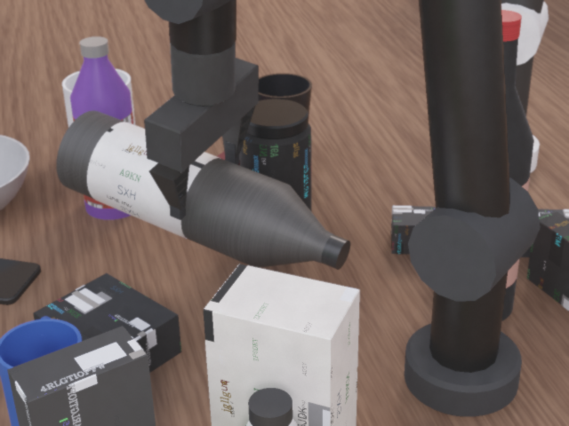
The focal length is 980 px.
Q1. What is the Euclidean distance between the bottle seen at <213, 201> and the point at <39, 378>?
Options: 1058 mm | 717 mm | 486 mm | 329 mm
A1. 329 mm

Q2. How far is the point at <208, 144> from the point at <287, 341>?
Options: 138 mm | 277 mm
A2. 277 mm

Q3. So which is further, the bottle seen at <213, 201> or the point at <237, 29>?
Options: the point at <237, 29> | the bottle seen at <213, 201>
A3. the point at <237, 29>

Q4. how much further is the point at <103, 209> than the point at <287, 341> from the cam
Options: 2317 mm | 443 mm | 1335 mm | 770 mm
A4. 443 mm

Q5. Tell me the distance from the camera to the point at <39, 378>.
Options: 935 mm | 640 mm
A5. 640 mm

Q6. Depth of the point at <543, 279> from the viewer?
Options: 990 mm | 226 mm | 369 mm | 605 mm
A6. 990 mm

